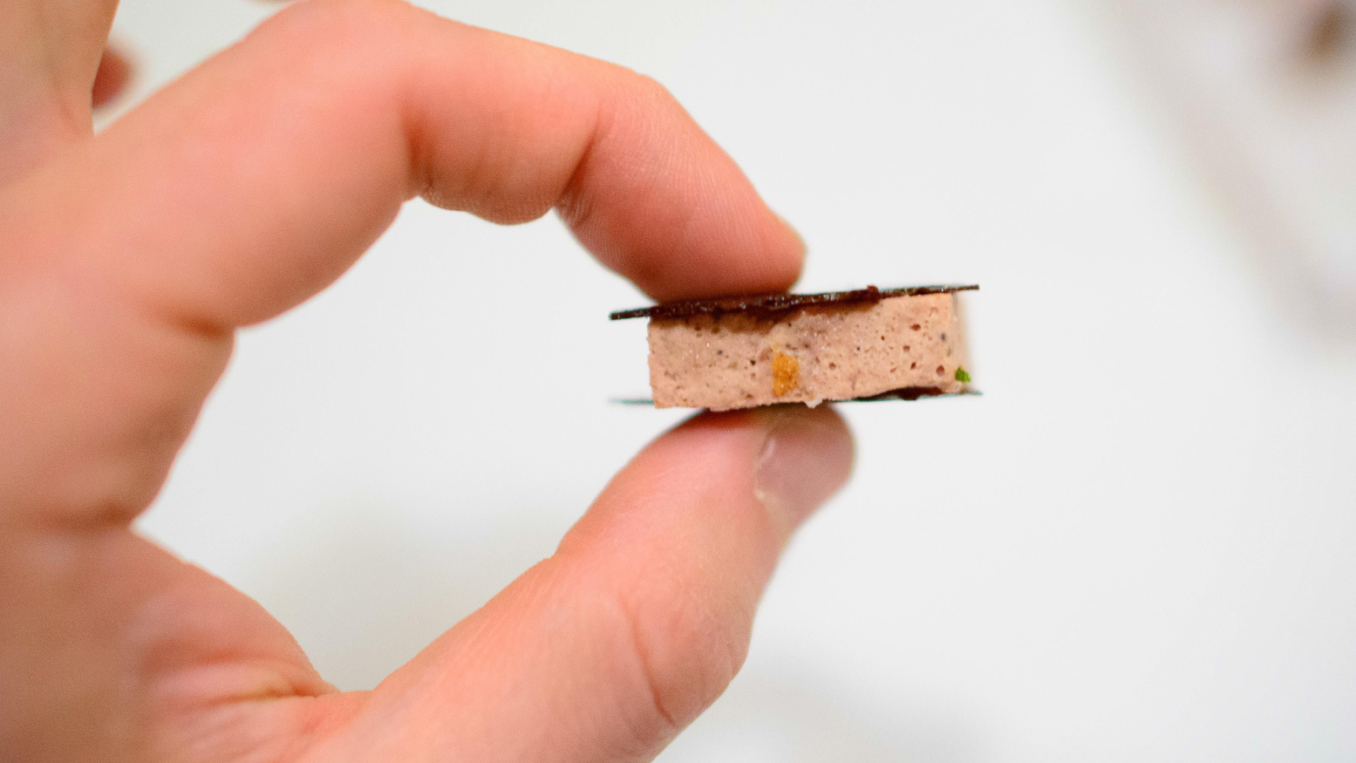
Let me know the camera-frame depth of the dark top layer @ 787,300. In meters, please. 0.122 m.
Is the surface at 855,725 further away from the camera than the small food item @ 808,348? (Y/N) Y.
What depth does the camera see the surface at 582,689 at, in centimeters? 10.3 cm.
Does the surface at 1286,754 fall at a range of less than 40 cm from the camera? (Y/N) Y.
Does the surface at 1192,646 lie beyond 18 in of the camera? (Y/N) N.
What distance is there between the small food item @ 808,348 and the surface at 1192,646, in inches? 3.7 in.
